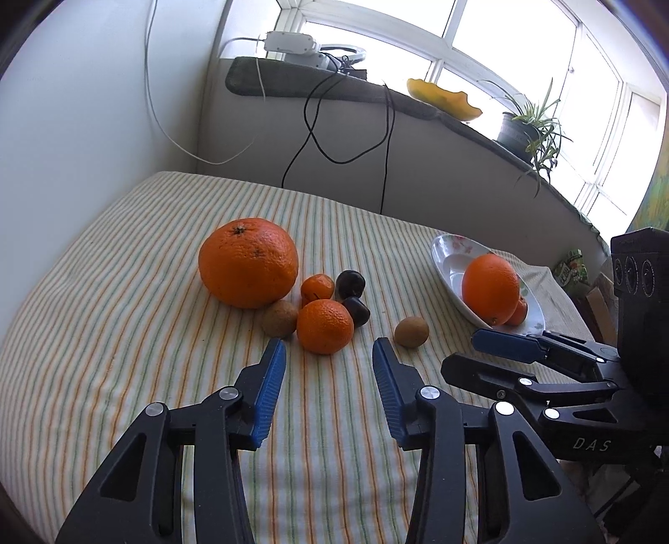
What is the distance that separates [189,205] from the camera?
0.257 meters

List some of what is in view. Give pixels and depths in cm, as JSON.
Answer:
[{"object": "kiwi", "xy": [279, 318], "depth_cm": 16.7}]

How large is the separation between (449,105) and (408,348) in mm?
504

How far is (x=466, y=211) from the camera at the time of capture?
56.5cm

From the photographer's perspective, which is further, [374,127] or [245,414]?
[374,127]

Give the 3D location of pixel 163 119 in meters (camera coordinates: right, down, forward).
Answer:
(-0.257, -0.246, 0.279)

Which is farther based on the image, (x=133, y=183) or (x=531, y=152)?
(x=531, y=152)

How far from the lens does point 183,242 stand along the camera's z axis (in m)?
0.213

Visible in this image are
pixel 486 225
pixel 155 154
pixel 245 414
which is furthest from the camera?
pixel 486 225

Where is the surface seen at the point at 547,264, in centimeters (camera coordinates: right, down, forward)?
(79.2, -5.1, 68.6)

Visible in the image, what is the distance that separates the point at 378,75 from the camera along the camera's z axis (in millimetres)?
932

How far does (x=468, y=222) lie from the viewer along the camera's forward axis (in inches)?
23.08

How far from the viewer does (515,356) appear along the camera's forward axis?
0.147 metres

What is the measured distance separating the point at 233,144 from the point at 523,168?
0.690 m

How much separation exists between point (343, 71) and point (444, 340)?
0.575 m

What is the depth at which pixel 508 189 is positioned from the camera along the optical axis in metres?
0.517

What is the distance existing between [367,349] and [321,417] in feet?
0.219

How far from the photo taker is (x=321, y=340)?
15.9 centimetres
